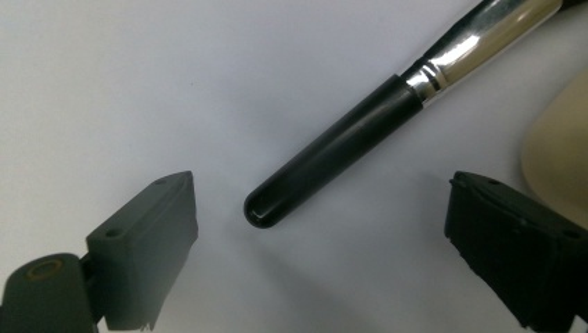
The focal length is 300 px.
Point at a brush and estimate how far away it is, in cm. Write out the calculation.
Location: (333, 147)
Edges: (384, 83), (409, 116)
Span in pixels = √((409 − 384)² + (116 − 83)²) = 41 px
Actual span ≈ 1.5 cm
Depth = focal length × actual span / span in pixels = 300 × 1.5 / 41 = 11.0 cm
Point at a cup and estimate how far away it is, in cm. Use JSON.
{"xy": [559, 147], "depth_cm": 9.2}
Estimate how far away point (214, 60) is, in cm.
13.3
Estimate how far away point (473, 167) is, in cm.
11.6
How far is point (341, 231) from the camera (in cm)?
12.8
